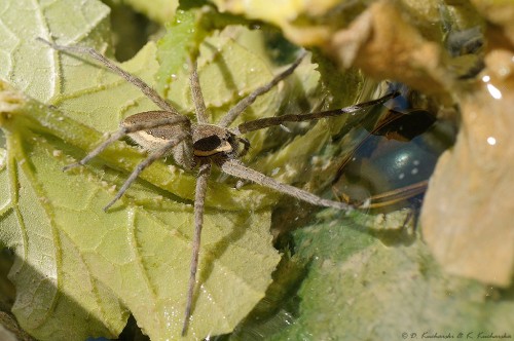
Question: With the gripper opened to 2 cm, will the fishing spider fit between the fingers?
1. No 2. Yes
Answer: 1

